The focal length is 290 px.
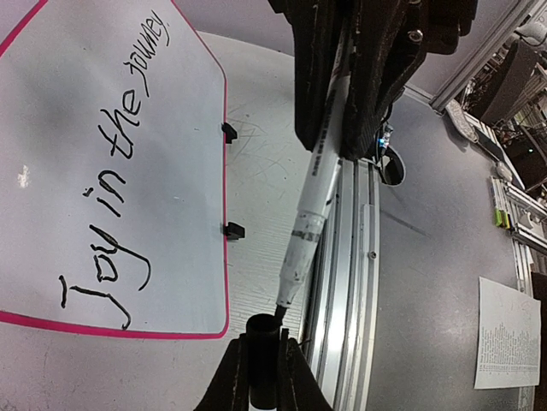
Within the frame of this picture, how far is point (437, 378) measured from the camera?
0.34 m

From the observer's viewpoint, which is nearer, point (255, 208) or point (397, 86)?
point (397, 86)

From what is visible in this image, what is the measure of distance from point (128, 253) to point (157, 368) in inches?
6.90

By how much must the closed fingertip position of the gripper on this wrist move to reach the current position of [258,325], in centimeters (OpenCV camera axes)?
(-0.3, -1.1, -0.5)

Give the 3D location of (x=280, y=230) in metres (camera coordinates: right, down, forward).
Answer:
(0.020, 0.042, 0.403)

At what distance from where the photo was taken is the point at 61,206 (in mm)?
153

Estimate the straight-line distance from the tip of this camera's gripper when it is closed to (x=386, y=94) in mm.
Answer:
101

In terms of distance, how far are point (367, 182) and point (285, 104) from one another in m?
0.21

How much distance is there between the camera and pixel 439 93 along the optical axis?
0.65m

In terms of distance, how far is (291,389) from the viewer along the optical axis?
62mm

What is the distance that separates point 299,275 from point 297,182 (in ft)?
1.19

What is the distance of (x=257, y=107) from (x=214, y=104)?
0.378 feet

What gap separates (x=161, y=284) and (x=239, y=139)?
0.29m

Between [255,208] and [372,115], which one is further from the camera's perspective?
[255,208]

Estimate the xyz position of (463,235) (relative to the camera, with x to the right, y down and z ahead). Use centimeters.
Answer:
(39.5, 7.2, 48.9)

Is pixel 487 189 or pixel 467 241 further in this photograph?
pixel 487 189

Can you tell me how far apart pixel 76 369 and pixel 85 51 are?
336mm

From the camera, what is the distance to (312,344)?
1.089 feet

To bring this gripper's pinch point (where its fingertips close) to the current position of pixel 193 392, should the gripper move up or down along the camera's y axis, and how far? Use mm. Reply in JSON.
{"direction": "down", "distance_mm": 170}

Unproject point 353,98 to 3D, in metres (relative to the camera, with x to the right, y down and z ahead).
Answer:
(0.025, -0.030, 0.078)

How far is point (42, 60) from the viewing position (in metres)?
0.15

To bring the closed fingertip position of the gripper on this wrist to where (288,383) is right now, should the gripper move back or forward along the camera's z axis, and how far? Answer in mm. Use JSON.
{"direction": "back", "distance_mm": 29}

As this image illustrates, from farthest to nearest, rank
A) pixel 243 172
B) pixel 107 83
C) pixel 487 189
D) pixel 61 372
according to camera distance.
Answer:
pixel 487 189
pixel 243 172
pixel 61 372
pixel 107 83

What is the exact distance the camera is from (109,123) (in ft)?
0.69

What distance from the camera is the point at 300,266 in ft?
0.28

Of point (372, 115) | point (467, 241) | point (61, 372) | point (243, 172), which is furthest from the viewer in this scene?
point (467, 241)

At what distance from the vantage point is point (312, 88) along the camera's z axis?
8.4 cm
